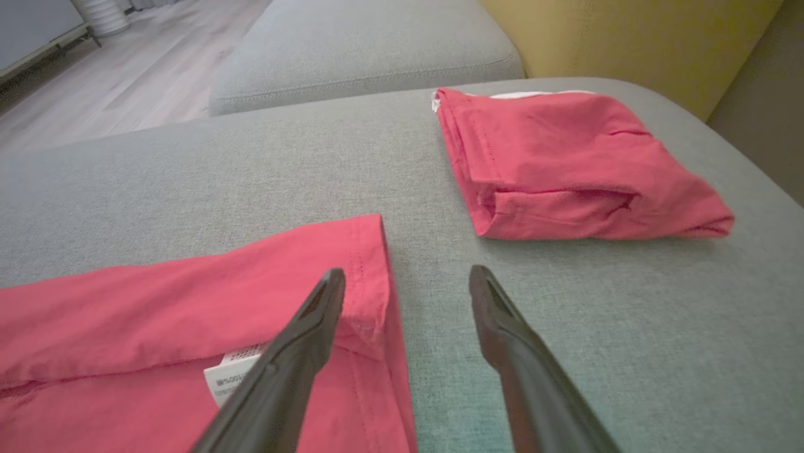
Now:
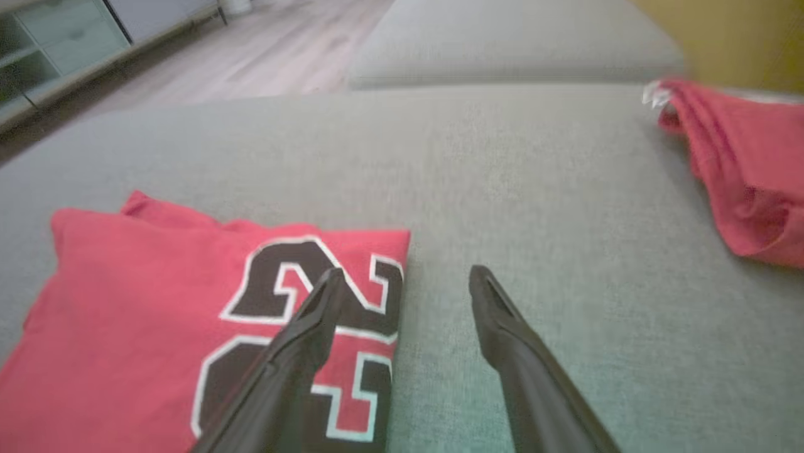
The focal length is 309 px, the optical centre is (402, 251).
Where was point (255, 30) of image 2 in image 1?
[133, 49]
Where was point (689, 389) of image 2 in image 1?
[426, 356]
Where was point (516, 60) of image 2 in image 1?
[365, 70]
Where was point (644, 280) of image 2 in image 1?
[405, 271]
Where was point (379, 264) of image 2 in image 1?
moved
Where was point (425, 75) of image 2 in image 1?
[282, 92]
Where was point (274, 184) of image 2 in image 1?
[94, 234]
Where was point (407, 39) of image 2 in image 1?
[262, 58]
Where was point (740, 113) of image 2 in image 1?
[476, 116]
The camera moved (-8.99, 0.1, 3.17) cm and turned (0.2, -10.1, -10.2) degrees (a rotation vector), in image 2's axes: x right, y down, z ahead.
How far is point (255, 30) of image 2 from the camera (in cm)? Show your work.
Same point in image 1: (133, 49)
Lens distortion: too large to triangulate
Depth by eye: about 216.6 cm
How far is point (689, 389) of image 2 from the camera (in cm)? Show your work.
Same point in image 1: (426, 356)
Lens distortion: too large to triangulate
Depth by eye: about 12.3 cm
